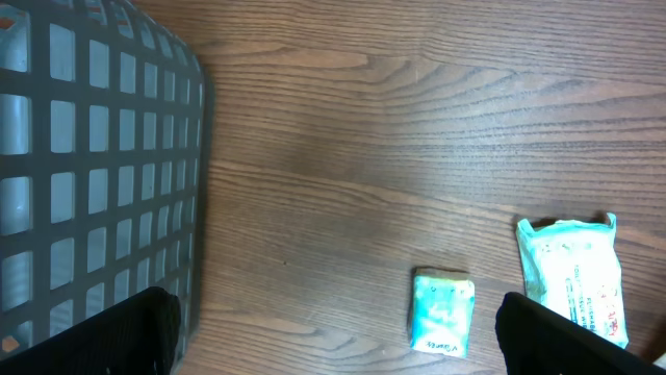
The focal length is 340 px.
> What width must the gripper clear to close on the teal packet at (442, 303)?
About 53 mm
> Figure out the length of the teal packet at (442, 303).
About 76 mm
